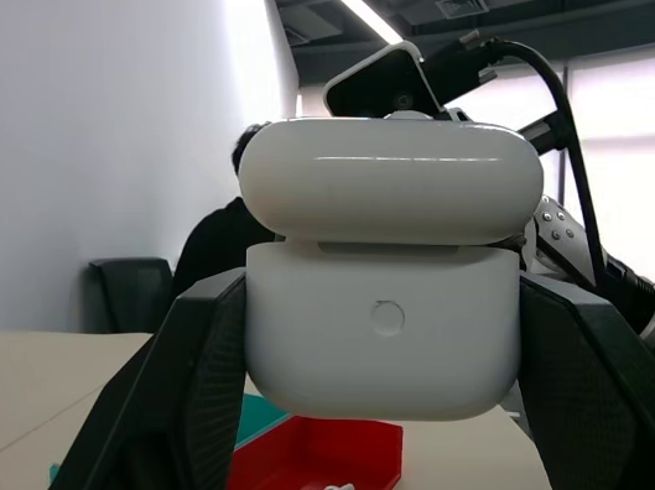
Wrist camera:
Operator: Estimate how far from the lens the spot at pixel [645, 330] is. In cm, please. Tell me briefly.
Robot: Roughly 28 cm.
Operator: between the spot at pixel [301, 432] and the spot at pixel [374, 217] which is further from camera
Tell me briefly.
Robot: That's the spot at pixel [301, 432].
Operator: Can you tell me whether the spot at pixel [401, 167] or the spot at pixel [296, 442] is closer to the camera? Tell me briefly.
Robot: The spot at pixel [401, 167] is closer to the camera.
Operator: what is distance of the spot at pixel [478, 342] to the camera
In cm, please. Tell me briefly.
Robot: The spot at pixel [478, 342] sits about 8 cm away.
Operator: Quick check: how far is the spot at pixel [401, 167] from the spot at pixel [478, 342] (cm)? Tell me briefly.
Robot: Roughly 3 cm in a straight line.
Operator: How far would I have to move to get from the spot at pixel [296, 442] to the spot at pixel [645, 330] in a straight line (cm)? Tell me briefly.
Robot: Around 24 cm.
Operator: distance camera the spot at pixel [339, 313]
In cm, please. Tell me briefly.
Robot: 8 cm, roughly.
